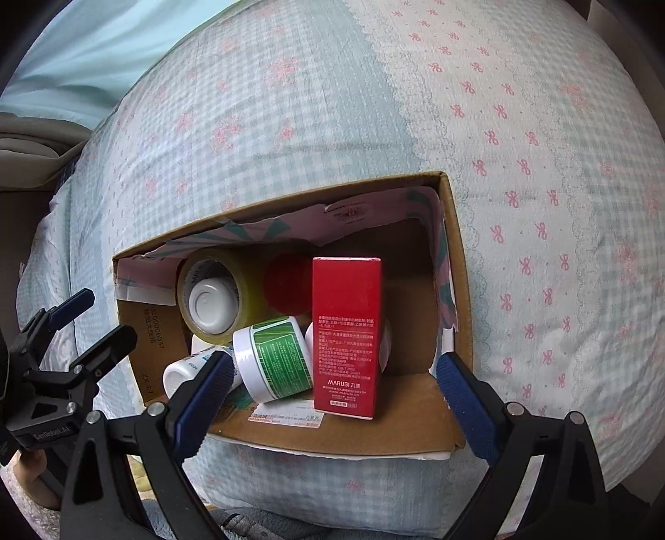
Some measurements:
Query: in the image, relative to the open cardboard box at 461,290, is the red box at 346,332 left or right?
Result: Left.
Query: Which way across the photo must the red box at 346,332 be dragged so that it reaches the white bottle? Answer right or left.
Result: Left.
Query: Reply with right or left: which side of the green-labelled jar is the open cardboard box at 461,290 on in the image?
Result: Right.
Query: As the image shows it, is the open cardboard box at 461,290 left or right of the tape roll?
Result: Right.
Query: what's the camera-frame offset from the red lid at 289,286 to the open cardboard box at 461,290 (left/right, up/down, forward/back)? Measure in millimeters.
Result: Right 99 millimetres, down 2 millimetres and back 90 millimetres.
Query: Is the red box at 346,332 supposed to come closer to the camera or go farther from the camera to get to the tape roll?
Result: Farther.
